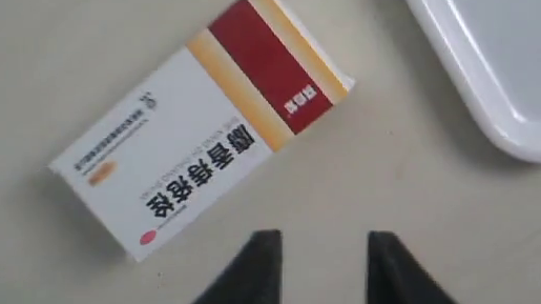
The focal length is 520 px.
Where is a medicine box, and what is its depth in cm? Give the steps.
Pixel: (201, 118)
Opposite edges: (96, 217), (308, 32)
Apparent size = √((308 - 96)² + (217 - 32)²) = 281 px
True size ≈ 12.5 cm
Distance = focal length · true size / apparent size = 520 · 12.5 / 281 = 23.1 cm
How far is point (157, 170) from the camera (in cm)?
22.7
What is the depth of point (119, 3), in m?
0.252
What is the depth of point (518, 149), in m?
0.225
